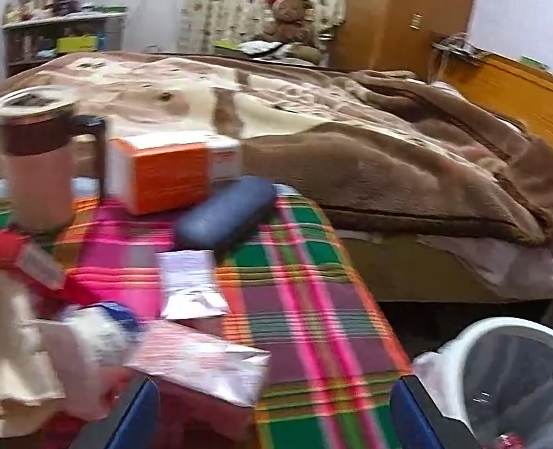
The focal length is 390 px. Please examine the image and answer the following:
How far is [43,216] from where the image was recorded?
1.112 feet

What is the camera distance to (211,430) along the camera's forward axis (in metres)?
0.208

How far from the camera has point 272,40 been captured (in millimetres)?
2403

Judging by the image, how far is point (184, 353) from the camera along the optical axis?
19.4cm

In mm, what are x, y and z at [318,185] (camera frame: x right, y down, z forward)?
(70, -67, 668)

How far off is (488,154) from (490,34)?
3.804 ft

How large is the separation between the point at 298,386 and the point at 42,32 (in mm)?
2607

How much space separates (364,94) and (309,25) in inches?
48.15

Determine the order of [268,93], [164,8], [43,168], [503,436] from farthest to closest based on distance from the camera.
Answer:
1. [164,8]
2. [268,93]
3. [503,436]
4. [43,168]

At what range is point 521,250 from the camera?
67.9 centimetres

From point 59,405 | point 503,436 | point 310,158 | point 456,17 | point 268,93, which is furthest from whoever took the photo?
point 456,17

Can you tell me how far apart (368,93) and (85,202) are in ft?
4.306

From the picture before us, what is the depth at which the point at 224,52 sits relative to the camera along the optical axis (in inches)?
90.26

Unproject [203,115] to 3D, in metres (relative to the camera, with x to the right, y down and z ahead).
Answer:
(-0.177, -0.271, 0.930)

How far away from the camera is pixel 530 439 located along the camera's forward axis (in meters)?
0.331

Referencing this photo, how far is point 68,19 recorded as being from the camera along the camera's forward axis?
1.866m

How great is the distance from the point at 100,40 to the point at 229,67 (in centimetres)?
100.6

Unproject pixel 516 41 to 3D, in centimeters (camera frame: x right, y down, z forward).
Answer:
(113.7, -92.8, 149.6)

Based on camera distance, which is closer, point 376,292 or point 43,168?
point 43,168

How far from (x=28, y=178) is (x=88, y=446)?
12.41 inches

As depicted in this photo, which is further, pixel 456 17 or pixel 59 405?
pixel 456 17

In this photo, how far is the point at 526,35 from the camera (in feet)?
4.676

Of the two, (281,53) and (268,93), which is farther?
(281,53)
